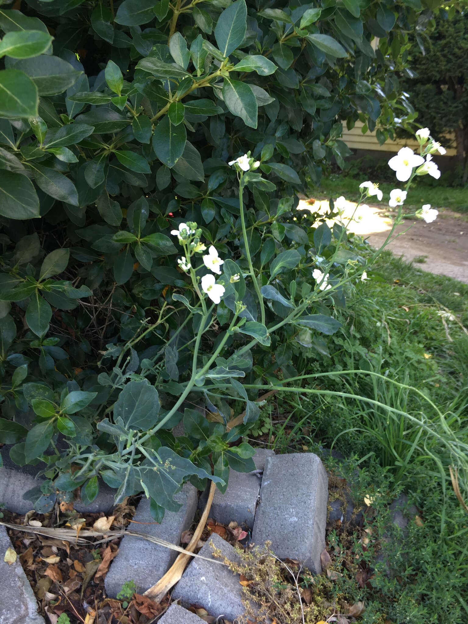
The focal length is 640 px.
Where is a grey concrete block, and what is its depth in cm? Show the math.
Location: (293, 508)
Edges: (292, 453), (294, 558)
Apparent size = sqrt((294 - 292)^2 + (558 - 453)^2) = 105 px
Real size: about 17.8 cm
Distance = focal length * real size / apparent size = 640 * 17.8 / 105 = 108.5 cm
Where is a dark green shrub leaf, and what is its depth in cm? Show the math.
Location: (38, 440)
Edges: (26, 461), (49, 420)
Apparent size = sqrt((49 - 26)^2 + (461 - 420)^2) = 47 px
Real size: about 6.2 cm
Distance = focal length * real size / apparent size = 640 * 6.2 / 47 = 84.4 cm
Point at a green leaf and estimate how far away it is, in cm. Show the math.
Location: (49, 73)
Edges: (14, 64), (76, 80)
Apparent size = sqrt((76 - 14)^2 + (80 - 64)^2) = 64 px
Real size: about 6.9 cm
Distance = focal length * real size / apparent size = 640 * 6.9 / 64 = 69.0 cm
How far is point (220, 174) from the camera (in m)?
0.998
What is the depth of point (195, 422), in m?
0.984
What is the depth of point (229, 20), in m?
0.754
